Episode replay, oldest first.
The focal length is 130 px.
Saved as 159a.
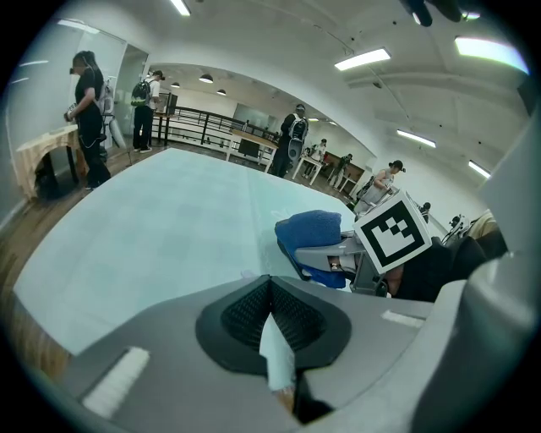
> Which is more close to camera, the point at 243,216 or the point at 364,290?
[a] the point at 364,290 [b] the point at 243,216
a
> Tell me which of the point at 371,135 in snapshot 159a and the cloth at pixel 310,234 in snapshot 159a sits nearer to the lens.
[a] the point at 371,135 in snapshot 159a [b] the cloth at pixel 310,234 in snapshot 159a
b
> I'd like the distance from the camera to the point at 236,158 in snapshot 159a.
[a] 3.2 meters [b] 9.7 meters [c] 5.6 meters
a
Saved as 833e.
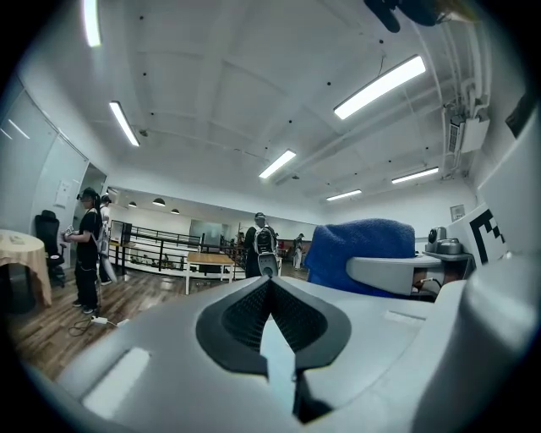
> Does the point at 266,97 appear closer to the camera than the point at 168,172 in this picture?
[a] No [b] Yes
b
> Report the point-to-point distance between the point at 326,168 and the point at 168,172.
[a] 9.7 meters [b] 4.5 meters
b
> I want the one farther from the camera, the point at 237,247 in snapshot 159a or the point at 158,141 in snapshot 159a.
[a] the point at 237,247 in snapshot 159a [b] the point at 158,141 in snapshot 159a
b
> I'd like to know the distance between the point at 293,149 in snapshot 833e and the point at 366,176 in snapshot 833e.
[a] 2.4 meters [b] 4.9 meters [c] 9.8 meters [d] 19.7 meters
a
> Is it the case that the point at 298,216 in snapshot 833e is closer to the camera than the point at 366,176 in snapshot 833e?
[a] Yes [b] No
b
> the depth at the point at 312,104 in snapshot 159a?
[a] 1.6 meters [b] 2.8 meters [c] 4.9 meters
b
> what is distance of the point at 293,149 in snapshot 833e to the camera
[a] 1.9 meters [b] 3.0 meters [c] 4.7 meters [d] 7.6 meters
b
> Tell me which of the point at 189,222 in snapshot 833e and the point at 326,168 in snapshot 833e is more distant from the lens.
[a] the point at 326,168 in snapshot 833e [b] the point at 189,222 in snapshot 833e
b
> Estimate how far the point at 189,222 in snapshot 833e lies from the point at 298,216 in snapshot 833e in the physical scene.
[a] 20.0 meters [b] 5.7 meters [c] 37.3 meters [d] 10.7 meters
b
